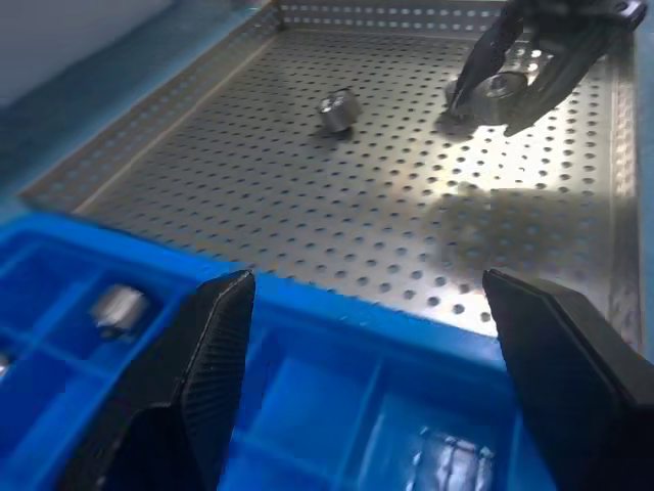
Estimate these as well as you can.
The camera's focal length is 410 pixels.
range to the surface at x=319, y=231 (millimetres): 296
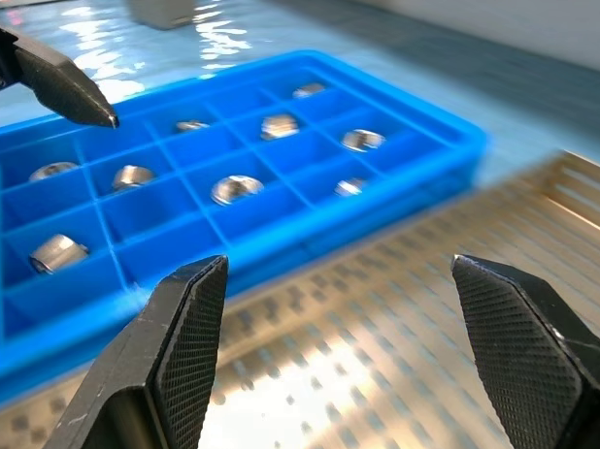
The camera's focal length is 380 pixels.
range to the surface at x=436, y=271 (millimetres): 238
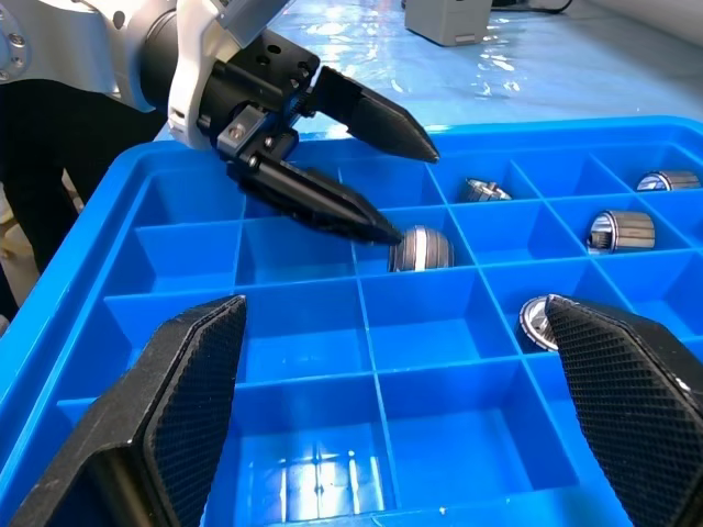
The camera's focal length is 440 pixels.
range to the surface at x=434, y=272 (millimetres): 189
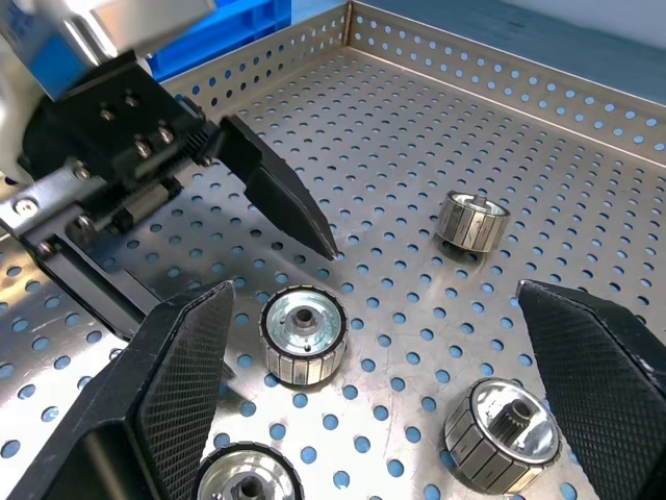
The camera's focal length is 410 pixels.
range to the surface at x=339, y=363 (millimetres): 179
